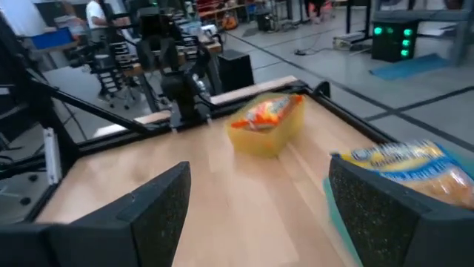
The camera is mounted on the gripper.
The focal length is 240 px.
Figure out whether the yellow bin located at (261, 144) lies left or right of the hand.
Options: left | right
right

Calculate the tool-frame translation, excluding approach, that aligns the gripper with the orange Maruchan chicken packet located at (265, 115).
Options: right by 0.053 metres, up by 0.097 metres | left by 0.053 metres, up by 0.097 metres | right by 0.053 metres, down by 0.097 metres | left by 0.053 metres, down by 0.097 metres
right by 0.053 metres, down by 0.097 metres

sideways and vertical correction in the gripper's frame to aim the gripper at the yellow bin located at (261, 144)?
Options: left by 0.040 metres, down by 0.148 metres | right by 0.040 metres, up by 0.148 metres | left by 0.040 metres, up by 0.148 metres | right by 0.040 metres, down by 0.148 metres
right by 0.040 metres, down by 0.148 metres

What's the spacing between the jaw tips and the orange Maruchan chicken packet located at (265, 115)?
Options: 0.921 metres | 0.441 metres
0.441 metres

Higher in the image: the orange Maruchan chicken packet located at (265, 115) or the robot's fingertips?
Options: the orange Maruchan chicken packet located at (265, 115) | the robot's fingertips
the orange Maruchan chicken packet located at (265, 115)

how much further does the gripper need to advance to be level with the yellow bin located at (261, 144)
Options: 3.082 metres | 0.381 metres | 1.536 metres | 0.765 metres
0.381 metres

